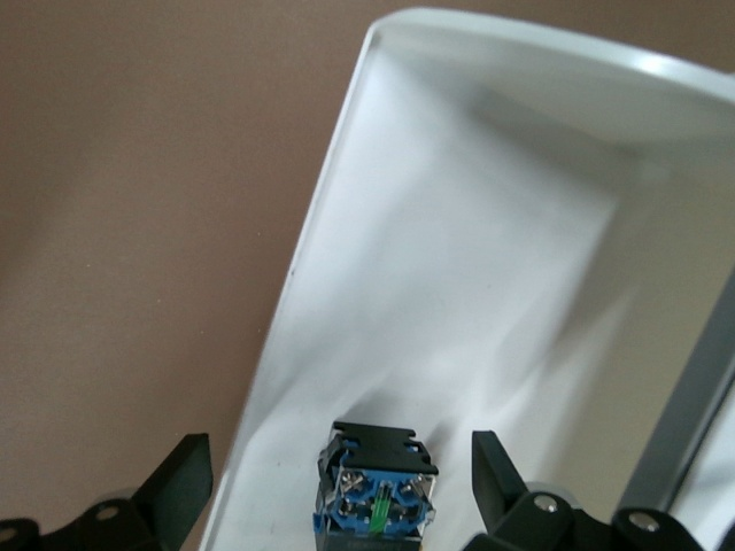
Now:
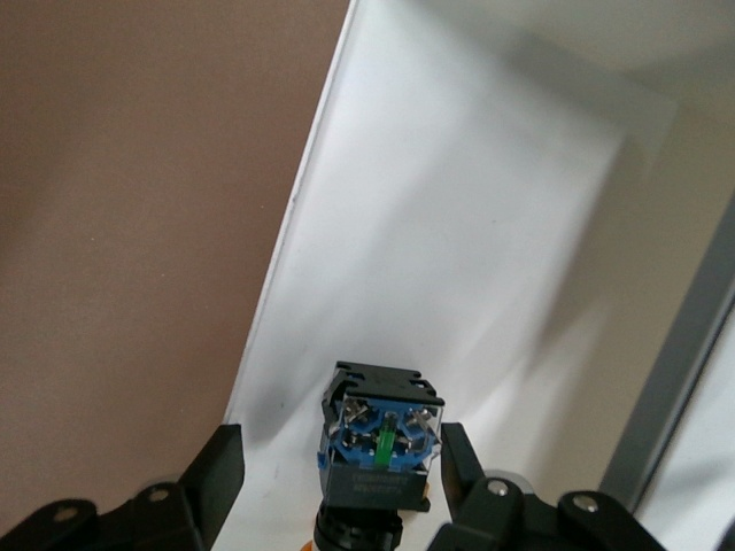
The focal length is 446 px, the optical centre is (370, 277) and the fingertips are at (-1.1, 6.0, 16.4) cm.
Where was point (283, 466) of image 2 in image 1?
[279, 523]
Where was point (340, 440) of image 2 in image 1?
[336, 509]
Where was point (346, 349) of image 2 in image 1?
[343, 405]
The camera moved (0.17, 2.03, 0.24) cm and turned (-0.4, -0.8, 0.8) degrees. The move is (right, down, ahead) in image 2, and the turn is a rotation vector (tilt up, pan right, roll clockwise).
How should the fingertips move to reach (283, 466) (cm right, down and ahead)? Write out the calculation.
In image 1: (279, 523)
Lens distortion: small
Corrected for the turn = (279, 523) rotated by (0.4, 0.8, -0.8) degrees = (289, 519)
Shift in y = 519 - 466 = 53 px
Pixels from centre = 519 - 277 = 242 px
Depth = (focal length * move down - pixels from centre * move ahead) / shift = (446 * 2.03 - 242 * 0.24) / 53 = (905.38 - 58.08) / 53 = 847.3 / 53 = 16.0 cm
Right of the camera = (x - centre x) * depth / focal length = (283 - 370) * 16.0 / 446 = -3.1 cm
Down from the camera = (y - centre y) * depth / focal length = (466 - 277) * 16.0 / 446 = 6.8 cm
From the fingertips = (right, down, depth) - fingertips = (-3.1, 6.8, 16.0) - (-1.1, 6.0, 16.4) = (-2.0, 0.8, -0.4) cm
Between the fingers? maybe
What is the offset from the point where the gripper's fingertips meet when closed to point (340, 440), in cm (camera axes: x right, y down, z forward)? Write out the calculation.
In image 1: (336, 509)
Lens distortion: small
Corrected for the turn = (336, 509) rotated by (0.4, 0.8, -0.8) degrees = (346, 505)
Shift in y = 505 - 440 = 65 px
Pixels from centre = 505 - 277 = 228 px
Depth = (focal length * move down - pixels from centre * move ahead) / shift = (446 * 2.03 - 228 * 0.24) / 65 = (905.38 - 54.72) / 65 = 850.66 / 65 = 13.1 cm
Right of the camera = (x - centre x) * depth / focal length = (340 - 370) * 13.1 / 446 = -0.9 cm
Down from the camera = (y - centre y) * depth / focal length = (440 - 277) * 13.1 / 446 = 4.8 cm
From the fingertips = (right, down, depth) - fingertips = (-0.9, 4.8, 13.1) - (-1.1, 6.0, 16.4) = (0.2, -1.2, -3.3) cm
Between the fingers? maybe
